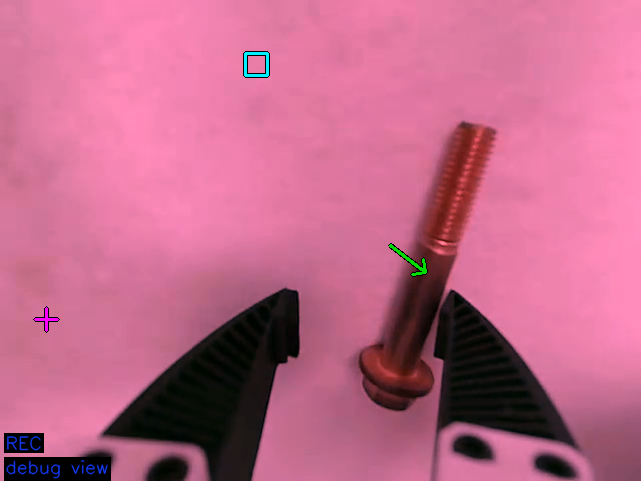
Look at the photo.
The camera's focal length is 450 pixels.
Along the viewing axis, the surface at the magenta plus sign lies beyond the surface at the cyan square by 3.4 cm.
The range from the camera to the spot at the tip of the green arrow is 12.5 cm.
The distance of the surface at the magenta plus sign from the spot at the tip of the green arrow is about 11.6 cm.
